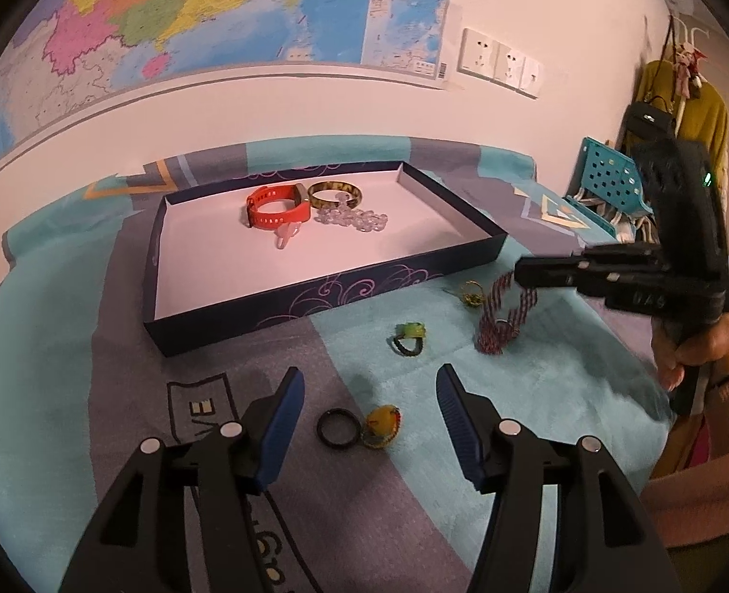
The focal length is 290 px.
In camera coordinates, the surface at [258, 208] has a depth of 0.285 metres.
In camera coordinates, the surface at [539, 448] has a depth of 0.061 metres.
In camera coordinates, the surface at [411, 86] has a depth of 0.372 metres.
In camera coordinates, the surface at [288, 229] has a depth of 0.248 metres.
